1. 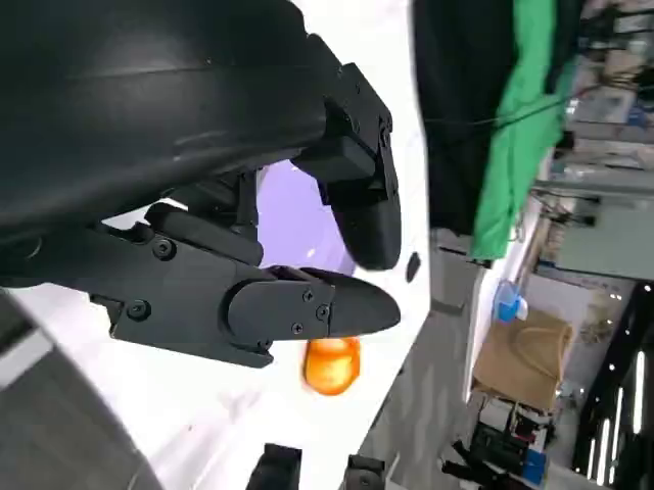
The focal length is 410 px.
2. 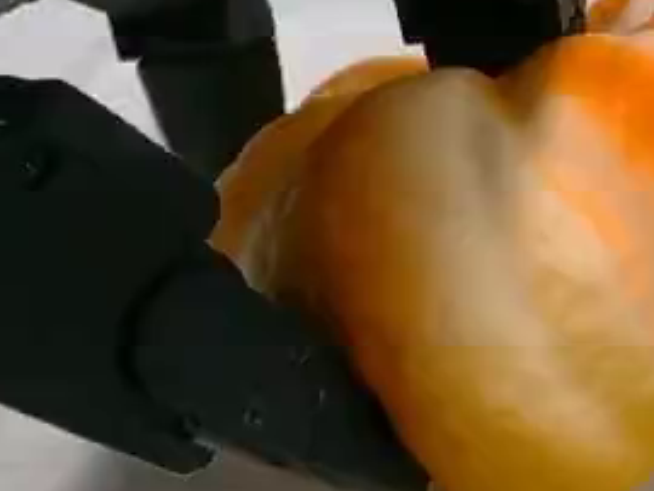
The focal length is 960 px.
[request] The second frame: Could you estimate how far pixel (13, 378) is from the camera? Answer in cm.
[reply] About 8.7 cm.
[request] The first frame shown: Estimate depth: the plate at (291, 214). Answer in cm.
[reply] About 38.2 cm.
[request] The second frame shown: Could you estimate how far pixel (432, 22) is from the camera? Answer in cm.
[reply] About 13.9 cm.
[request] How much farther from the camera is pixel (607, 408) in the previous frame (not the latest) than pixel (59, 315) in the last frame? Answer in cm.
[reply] 538.0 cm.
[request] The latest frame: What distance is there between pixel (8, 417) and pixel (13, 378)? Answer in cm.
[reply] About 10.2 cm.
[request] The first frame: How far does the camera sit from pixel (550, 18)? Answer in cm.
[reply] About 79.0 cm.
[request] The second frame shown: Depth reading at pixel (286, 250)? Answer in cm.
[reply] About 11.5 cm.
